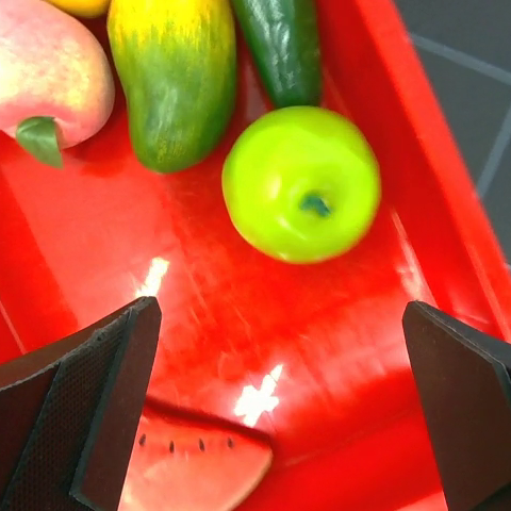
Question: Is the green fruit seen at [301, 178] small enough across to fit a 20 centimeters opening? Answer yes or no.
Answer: yes

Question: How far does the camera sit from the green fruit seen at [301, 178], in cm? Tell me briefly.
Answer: 18.7 centimeters.

